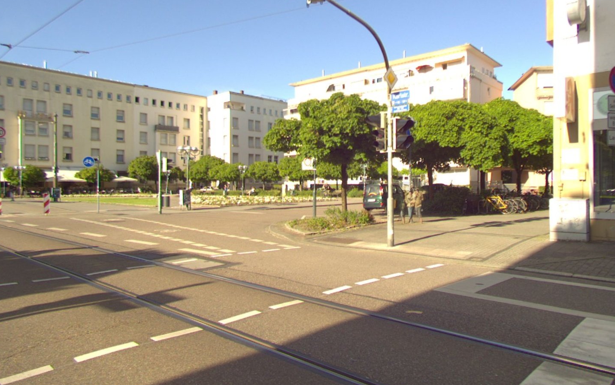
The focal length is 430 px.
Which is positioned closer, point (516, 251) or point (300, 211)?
point (516, 251)

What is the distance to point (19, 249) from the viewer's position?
10788 mm

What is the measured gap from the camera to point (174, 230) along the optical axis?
14.9 m

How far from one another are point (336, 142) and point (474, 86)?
44.5 meters

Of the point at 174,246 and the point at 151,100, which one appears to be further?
the point at 151,100

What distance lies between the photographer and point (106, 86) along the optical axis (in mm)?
72057

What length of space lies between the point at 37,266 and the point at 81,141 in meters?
69.1

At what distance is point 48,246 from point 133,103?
2762 inches

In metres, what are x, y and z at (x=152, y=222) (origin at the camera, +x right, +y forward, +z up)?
(-6.48, 18.46, -1.20)

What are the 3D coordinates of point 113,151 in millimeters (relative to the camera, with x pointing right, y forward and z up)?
(-32041, 73004, 6592)

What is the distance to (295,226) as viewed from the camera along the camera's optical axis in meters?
15.0

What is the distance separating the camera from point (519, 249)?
30.0 feet

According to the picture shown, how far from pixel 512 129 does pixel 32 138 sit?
215ft

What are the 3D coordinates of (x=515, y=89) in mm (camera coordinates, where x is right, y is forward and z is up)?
(30204, 59948, 14488)

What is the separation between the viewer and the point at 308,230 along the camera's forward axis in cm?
1407

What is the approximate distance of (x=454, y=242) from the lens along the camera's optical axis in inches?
408

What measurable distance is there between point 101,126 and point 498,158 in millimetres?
68319

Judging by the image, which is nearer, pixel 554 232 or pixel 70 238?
pixel 554 232

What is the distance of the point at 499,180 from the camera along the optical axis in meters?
51.2

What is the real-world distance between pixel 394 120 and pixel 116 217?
673 inches

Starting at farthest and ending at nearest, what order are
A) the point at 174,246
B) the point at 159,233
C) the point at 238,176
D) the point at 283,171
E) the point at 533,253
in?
the point at 238,176 → the point at 283,171 → the point at 159,233 → the point at 174,246 → the point at 533,253

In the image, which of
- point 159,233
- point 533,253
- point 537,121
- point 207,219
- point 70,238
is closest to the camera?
point 533,253

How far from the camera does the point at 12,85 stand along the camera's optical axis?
2493 inches
